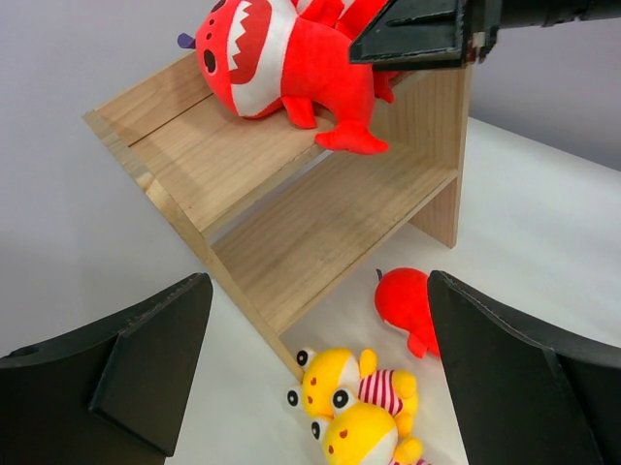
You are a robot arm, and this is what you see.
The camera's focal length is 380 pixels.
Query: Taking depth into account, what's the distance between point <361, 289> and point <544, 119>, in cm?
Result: In the real scene, point <361, 289> and point <544, 119> are separated by 59.0 cm, point to point.
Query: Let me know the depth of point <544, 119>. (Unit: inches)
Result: Looking through the camera, point <544, 119> is about 34.1 in away.
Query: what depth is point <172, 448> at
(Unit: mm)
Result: Point <172, 448> lies at roughly 110 mm from the camera.
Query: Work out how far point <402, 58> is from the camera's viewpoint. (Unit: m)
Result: The depth of point <402, 58> is 0.265 m.
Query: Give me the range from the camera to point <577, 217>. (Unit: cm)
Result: The distance between the lens and point <577, 217> is 72.7 cm.
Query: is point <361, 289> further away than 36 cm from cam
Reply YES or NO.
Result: YES
